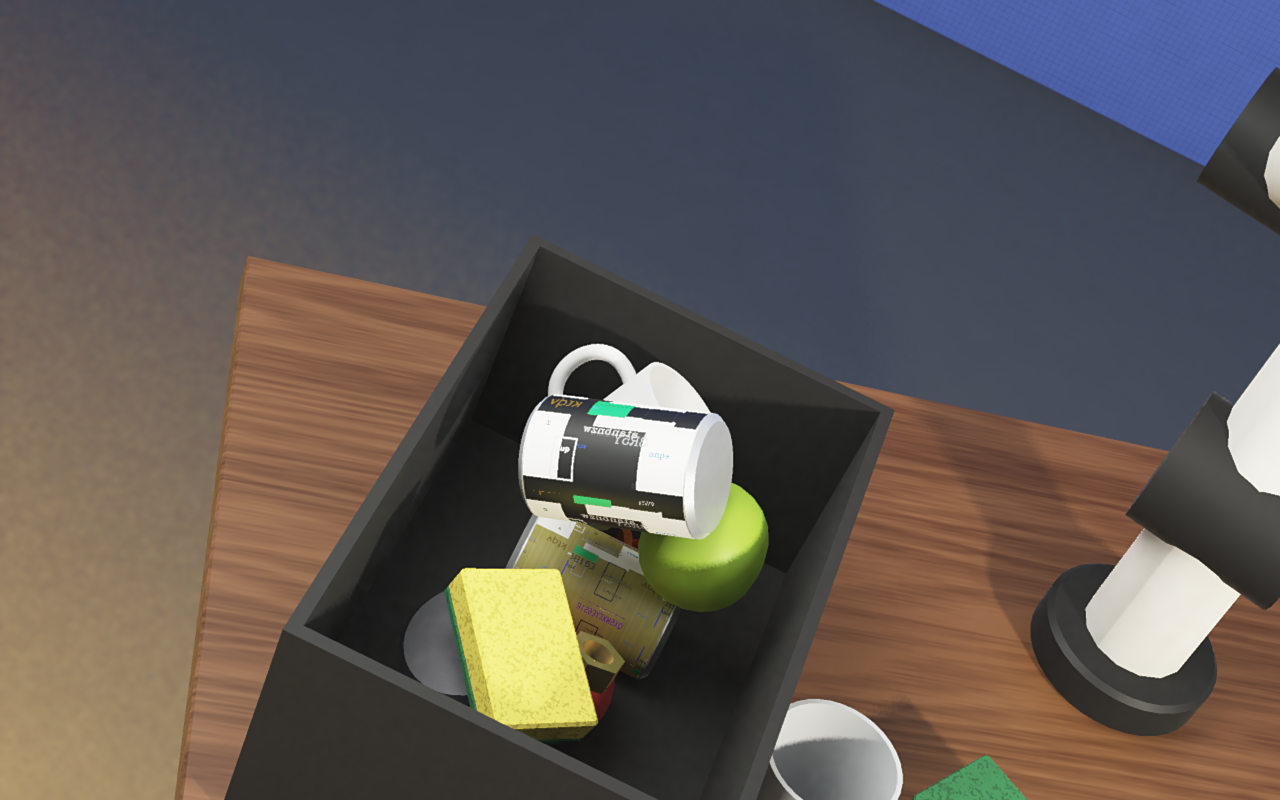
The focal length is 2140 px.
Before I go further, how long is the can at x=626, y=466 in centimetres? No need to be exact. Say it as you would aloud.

Twelve centimetres

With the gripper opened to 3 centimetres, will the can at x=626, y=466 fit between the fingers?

No

